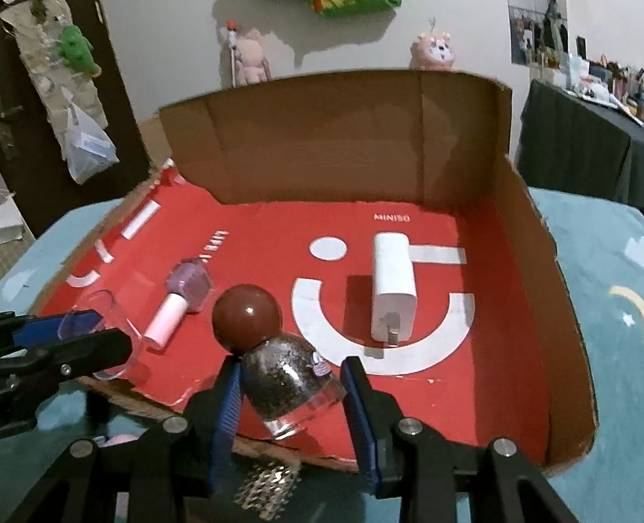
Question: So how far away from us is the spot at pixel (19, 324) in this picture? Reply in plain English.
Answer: The photo places the spot at pixel (19, 324) at a depth of 122mm.

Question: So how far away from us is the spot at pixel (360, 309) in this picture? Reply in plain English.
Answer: The photo places the spot at pixel (360, 309) at a depth of 230mm.

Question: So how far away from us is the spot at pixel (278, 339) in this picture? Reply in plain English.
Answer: The photo places the spot at pixel (278, 339) at a depth of 106mm.

